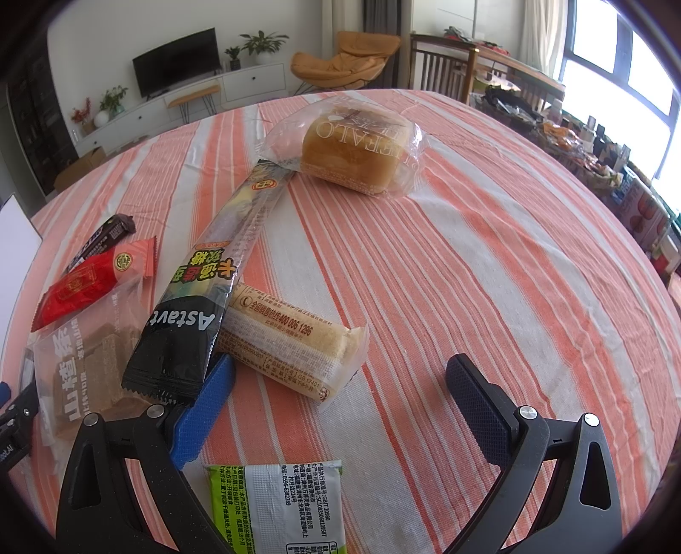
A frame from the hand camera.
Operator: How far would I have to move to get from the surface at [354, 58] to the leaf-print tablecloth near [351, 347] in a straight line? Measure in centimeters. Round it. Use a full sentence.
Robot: No leaf-print tablecloth in view, so I can't say.
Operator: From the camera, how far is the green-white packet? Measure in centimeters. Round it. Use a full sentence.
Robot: The camera's distance to the green-white packet comes out to 7 centimetres.
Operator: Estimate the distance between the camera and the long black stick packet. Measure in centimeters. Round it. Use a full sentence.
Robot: In this image, the depth of the long black stick packet is roughly 10 centimetres.
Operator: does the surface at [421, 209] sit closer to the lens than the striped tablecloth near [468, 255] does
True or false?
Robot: false
